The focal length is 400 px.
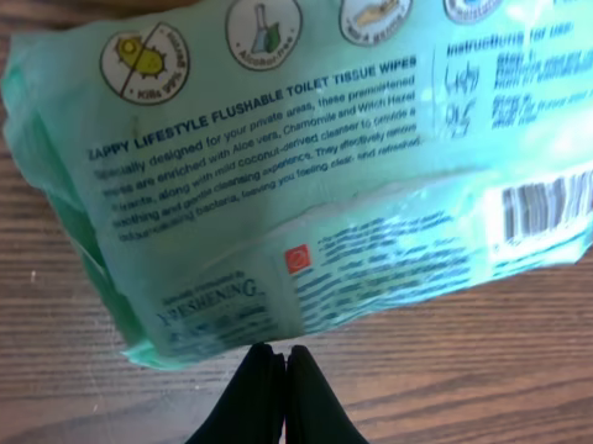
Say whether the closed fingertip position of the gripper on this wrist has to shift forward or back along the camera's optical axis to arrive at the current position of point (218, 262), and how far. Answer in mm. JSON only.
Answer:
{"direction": "back", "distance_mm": 19}

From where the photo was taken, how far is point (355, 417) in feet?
0.471

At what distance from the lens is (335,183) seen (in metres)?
0.076

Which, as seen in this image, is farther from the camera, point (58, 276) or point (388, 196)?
point (58, 276)

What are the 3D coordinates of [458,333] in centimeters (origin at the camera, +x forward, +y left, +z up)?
(13.4, -5.3, -3.7)

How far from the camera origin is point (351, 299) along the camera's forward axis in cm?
8.6

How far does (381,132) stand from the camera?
0.075 metres

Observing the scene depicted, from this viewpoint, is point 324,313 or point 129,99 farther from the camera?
point 324,313

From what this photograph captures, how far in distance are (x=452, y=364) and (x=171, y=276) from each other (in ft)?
0.353

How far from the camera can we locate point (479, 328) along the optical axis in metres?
0.134

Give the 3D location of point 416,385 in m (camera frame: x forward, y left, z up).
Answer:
(0.141, -0.042, -0.057)

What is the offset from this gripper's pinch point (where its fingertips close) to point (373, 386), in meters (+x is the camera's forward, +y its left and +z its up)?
(0.043, -0.031, -0.023)

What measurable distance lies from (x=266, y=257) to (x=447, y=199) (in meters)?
0.037

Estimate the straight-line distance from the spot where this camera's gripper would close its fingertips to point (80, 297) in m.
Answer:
0.056

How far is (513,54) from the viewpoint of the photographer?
0.242ft

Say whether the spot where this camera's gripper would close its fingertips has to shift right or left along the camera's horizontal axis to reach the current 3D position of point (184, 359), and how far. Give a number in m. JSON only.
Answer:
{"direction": "left", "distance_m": 0.019}

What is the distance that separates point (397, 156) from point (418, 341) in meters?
0.078

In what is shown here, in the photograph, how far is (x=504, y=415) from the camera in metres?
0.156

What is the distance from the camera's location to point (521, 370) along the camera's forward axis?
0.147 metres

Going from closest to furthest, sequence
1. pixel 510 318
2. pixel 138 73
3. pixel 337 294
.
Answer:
1. pixel 138 73
2. pixel 337 294
3. pixel 510 318

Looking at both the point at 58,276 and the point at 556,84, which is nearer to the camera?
the point at 556,84

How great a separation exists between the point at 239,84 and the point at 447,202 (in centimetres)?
4.6

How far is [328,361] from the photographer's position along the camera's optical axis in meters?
0.130

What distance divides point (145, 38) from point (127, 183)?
0.024 m

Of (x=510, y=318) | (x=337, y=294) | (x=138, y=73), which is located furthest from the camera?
(x=510, y=318)

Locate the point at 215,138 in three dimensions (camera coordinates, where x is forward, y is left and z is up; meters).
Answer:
(0.069, 0.014, 0.014)

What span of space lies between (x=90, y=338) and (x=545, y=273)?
13.9 centimetres
